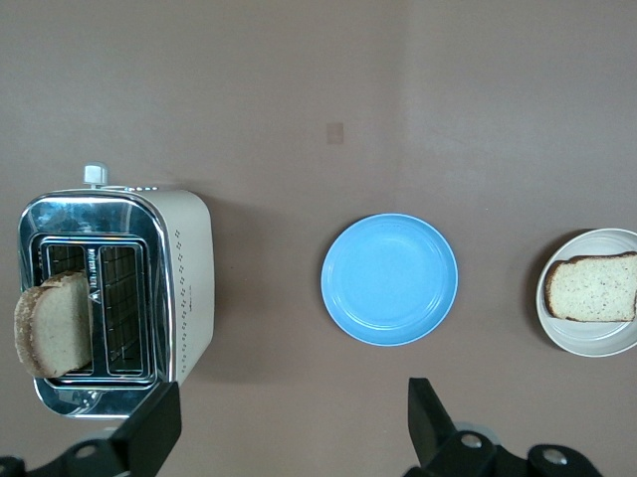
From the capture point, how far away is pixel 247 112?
0.541 metres

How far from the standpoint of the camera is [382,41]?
53.0 centimetres

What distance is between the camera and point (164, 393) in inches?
5.41

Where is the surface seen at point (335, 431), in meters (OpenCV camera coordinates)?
(0.023, 0.305, 0.618)

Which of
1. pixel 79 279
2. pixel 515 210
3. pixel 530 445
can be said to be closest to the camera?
pixel 79 279

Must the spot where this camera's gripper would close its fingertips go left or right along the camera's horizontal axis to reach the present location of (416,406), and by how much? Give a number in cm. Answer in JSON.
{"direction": "right", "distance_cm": 4.3}

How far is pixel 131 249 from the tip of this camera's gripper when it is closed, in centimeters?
32.1

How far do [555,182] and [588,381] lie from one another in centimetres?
32.5

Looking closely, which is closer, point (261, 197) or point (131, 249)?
point (131, 249)

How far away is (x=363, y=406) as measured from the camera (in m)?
0.612

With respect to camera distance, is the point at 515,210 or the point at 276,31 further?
the point at 515,210

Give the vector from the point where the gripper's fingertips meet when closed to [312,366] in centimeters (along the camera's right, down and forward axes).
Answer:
(-0.5, 13.0, 43.6)

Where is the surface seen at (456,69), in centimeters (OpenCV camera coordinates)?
(18.9, -24.4, 53.7)

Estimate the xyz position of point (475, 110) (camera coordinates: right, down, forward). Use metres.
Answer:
(0.219, -0.189, 0.547)

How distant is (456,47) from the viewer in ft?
1.748

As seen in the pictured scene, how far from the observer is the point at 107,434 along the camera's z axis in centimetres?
61.0

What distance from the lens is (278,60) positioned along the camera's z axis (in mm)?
531

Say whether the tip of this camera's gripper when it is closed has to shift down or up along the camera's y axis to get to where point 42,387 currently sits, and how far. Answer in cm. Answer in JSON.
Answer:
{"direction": "down", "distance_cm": 9.1}

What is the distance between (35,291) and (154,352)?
0.126 m

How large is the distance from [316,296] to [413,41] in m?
0.389

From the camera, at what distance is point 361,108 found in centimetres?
54.3

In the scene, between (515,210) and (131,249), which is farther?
(515,210)

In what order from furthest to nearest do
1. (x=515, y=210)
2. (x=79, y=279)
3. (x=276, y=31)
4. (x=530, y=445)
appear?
(x=530, y=445) → (x=515, y=210) → (x=276, y=31) → (x=79, y=279)

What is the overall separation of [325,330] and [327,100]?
33.8 centimetres

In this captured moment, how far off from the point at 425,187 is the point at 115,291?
0.423 metres

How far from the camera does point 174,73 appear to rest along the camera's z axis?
53.1 cm

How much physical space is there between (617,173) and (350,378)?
1.651 ft
